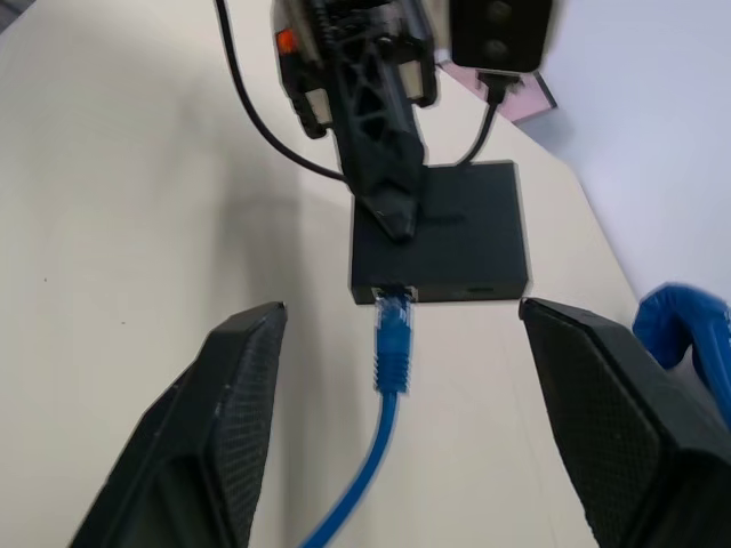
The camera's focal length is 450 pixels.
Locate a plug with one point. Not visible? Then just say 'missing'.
(393,308)
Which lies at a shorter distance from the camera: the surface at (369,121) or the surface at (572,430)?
surface at (572,430)
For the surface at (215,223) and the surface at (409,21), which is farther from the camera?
surface at (215,223)
